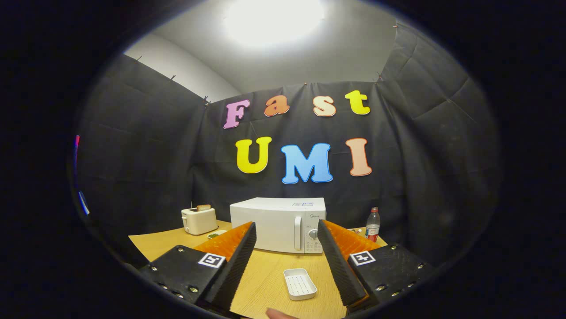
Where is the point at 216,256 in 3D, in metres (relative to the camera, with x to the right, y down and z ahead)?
(-0.043, 0.064, 0.064)

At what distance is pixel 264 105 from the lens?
1174mm

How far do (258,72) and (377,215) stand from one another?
276.8cm

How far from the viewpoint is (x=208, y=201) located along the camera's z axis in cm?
106.5

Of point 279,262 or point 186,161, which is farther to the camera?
point 186,161

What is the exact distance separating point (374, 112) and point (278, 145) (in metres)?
0.819

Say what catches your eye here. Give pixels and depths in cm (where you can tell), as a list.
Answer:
- upright handle (297,233): 46.9 cm
- wooden table (265,283)
- toaster (200,220): 64.5 cm
- small white ribbed tray (300,283)
- bottle (372,225): 45.3 cm
- microwave (277,224): 50.3 cm

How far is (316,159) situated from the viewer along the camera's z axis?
0.960 metres

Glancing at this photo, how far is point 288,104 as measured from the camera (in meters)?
1.117

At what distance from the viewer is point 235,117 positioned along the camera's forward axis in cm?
120.6

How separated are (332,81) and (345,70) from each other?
1.361 metres

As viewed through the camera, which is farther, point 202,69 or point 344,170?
point 202,69

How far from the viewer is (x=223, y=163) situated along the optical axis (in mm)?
1114

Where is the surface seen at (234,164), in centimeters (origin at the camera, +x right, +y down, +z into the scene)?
(-41.9, -1.0, 109.5)

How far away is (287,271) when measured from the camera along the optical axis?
1.034 feet

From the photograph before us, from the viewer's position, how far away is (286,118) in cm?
109.0

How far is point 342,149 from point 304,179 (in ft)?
1.148
